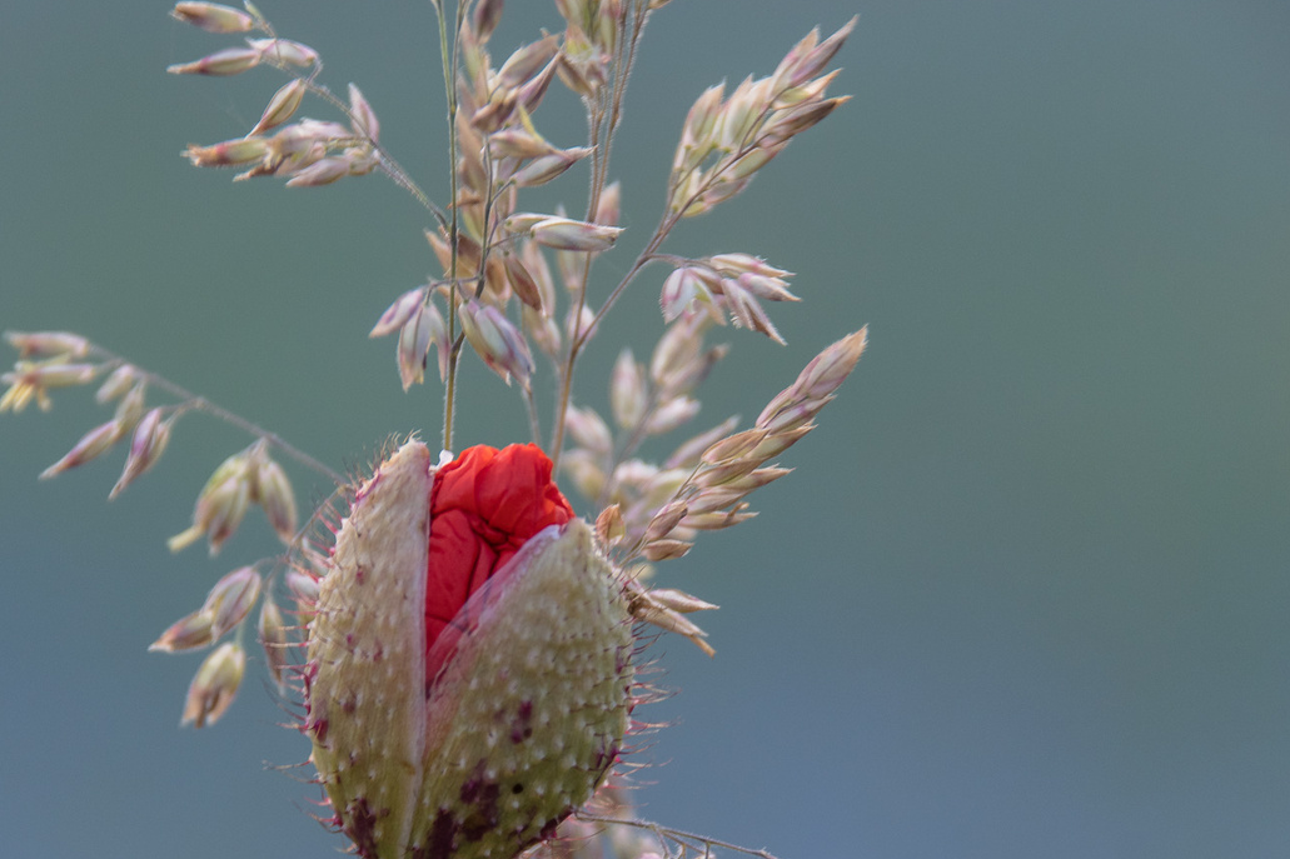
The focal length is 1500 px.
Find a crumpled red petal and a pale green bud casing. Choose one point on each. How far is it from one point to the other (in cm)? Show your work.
Crumpled red petal: pixel (482, 529), depth ≈ 7.6 cm
Pale green bud casing: pixel (478, 708), depth ≈ 7.4 cm
Offset across the image ≈ 0.9 cm
Depth offset = 7.6 − 7.4 = 0.2 cm
Total distance = √(offset across the image² + depth offset²) = √(0.9² + 0.2²) = 0.9 cm
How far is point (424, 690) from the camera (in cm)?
7.5
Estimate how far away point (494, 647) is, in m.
0.074
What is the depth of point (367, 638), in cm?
7.5
